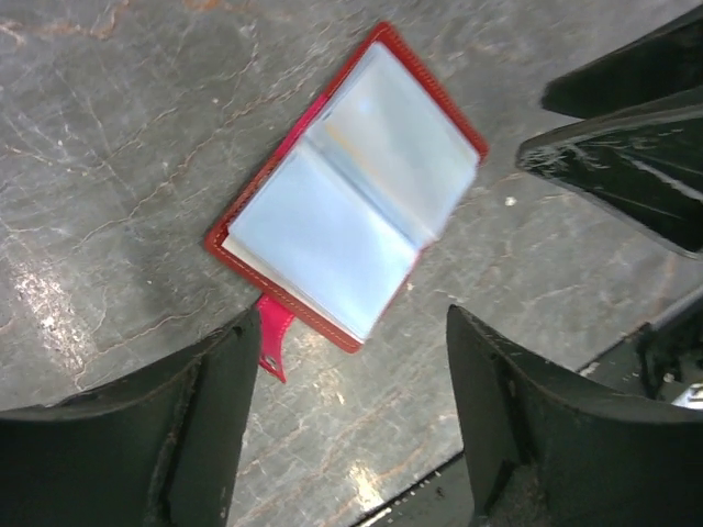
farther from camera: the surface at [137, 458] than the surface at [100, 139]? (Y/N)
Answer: N
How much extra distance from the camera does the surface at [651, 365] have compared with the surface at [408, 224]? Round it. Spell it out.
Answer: Twelve centimetres
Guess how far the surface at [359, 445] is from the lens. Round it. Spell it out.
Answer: Twenty-six centimetres
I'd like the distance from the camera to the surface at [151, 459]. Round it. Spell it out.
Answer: Seven centimetres
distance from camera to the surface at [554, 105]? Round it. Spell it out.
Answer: Twenty-two centimetres
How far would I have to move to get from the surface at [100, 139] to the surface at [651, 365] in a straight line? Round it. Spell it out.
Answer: Forty-four centimetres
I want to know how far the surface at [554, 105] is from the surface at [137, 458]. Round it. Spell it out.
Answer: Twenty-three centimetres
